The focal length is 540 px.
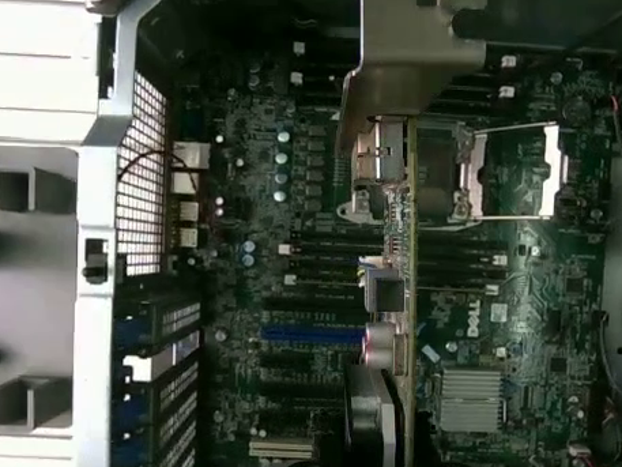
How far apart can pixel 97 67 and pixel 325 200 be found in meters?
0.175

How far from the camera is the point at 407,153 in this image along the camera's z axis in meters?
0.131

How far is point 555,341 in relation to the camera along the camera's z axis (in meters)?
0.374

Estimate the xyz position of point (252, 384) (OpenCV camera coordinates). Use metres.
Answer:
(-0.042, 0.109, 0.382)

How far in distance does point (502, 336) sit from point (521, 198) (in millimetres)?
101

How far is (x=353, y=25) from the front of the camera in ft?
1.223

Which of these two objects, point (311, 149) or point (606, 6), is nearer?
point (606, 6)

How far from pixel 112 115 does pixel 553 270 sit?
0.303 metres

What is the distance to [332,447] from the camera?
124 millimetres

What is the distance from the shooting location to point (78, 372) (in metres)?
0.235

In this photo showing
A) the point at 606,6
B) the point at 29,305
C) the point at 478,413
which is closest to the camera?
the point at 606,6

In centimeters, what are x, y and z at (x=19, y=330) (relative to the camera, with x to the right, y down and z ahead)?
(-21.6, 7.2, 40.4)

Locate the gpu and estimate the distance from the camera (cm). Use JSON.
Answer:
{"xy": [402, 294], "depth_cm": 13.7}

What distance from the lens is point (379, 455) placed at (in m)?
0.120

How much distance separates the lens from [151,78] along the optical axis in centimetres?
32.3

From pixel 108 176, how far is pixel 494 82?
27.0 cm

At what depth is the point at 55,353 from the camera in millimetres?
402

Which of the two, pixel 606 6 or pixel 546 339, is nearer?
pixel 606 6
